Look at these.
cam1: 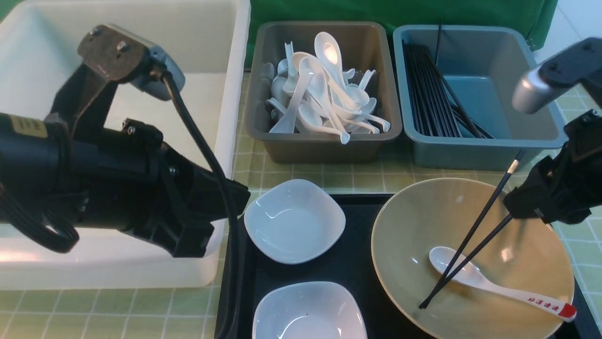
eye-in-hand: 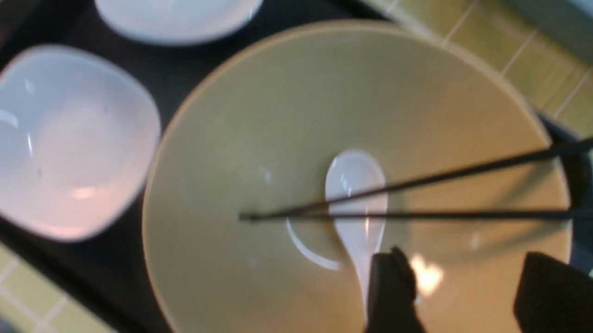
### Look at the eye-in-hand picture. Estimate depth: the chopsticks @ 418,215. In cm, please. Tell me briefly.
Estimated at 25.7 centimeters.

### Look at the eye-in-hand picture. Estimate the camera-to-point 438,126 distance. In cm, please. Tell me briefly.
23.9 centimeters or so.

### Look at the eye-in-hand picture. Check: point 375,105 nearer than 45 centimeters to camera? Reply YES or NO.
YES

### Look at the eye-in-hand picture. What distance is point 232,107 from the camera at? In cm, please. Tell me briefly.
It's roughly 24.2 centimeters from the lens.

